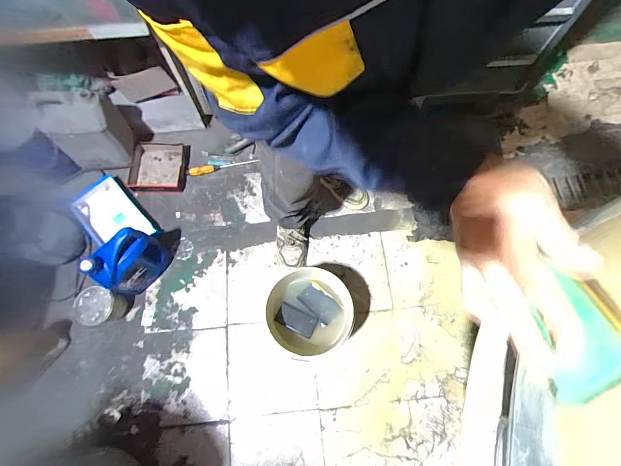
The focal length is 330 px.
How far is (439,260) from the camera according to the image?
1297mm

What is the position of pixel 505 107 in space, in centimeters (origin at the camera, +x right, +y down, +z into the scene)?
(91.2, -58.9, 154.5)

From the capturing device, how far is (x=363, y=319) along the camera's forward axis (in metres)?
1.229

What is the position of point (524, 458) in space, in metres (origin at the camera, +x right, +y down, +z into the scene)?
(0.178, 0.188, 0.275)

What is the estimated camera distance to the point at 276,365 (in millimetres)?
1179

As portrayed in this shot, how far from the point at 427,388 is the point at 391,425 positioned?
17.9cm

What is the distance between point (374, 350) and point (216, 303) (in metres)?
0.618

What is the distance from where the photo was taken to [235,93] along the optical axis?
0.342 meters

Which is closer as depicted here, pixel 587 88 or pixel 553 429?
pixel 553 429

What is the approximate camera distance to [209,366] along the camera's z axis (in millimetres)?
1198

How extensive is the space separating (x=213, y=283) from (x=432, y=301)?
0.843 metres

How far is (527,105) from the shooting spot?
1.561 meters

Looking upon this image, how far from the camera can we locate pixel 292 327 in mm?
1077

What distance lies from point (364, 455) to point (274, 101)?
118.2 cm

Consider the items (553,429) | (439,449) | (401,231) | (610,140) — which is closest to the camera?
(553,429)

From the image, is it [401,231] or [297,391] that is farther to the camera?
[401,231]

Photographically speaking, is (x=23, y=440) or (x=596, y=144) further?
(x=596, y=144)

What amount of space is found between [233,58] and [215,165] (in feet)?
3.941

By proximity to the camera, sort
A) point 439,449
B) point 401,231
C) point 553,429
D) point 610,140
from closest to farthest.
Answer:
point 553,429
point 439,449
point 401,231
point 610,140

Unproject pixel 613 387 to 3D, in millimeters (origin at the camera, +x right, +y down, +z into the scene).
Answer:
(196, 100, 214)

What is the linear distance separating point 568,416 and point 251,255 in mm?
1163

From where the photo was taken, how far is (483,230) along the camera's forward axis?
265 mm

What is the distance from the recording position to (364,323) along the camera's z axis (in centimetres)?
122.6
